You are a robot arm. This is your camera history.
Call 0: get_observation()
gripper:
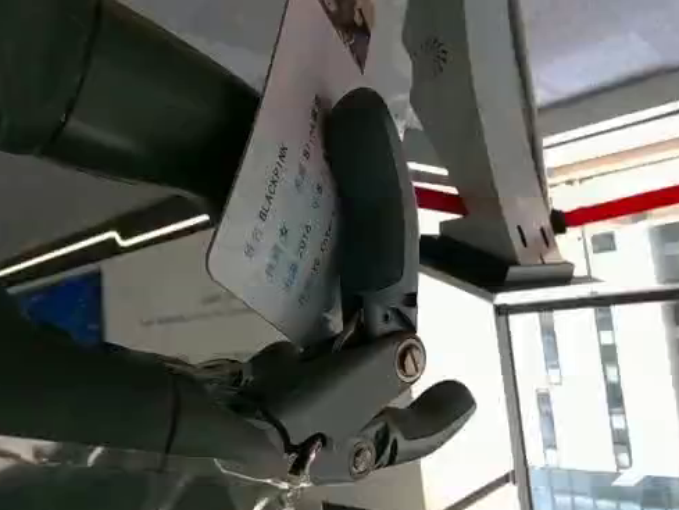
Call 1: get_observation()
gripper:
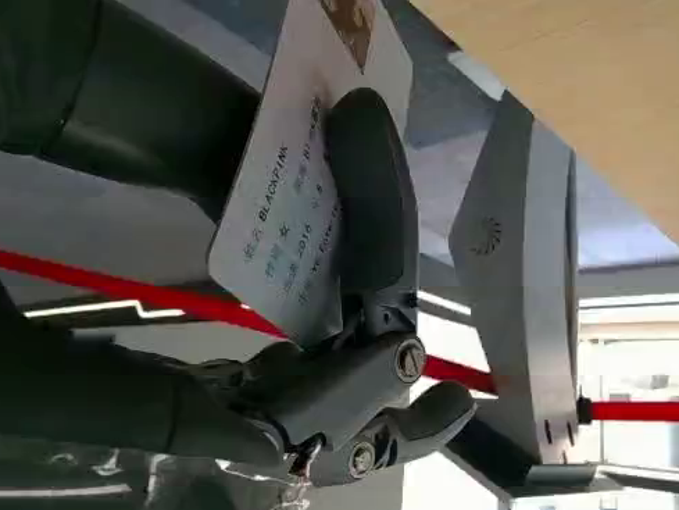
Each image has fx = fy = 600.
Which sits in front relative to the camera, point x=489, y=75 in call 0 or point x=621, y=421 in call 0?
Point x=489, y=75 in call 0 is closest.
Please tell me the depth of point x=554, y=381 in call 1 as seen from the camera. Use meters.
It's about 1.25 m away.
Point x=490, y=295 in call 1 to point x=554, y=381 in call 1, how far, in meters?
Straight line: 0.22 m.
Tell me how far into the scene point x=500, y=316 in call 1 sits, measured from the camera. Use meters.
Roughly 1.24 m.
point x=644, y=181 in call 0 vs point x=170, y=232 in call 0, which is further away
It would be point x=170, y=232 in call 0.
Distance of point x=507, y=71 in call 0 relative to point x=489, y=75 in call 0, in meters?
My estimate is 0.09 m.
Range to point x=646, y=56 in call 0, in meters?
It's about 2.78 m away.
